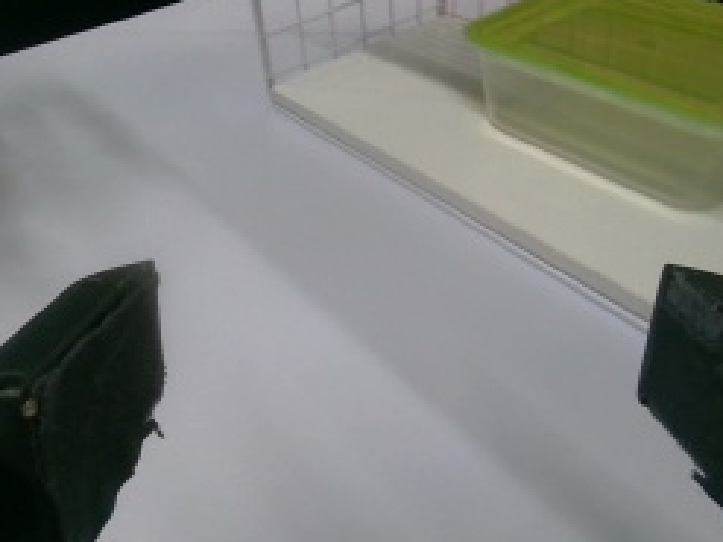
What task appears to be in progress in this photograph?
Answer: The specific task is unclear, as the gripper is open with nothing between its jaws.
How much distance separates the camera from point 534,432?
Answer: Around 0.221 metres.
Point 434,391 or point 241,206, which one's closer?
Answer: Point 434,391.
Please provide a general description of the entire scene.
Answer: The dark jaws of a gripper extend into view from the left and right edges above a plain white surface. In the upper right, a translucent container with a green lid rests on an off-white board, with a thin wire grid behind it. Soft shadows fall across the white surface, and the upper left corner is black.
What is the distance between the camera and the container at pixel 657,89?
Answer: Around 0.262 metres.
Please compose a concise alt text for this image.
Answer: An open dark gripper over a white surface, near a lidded plastic container on an off-white board.
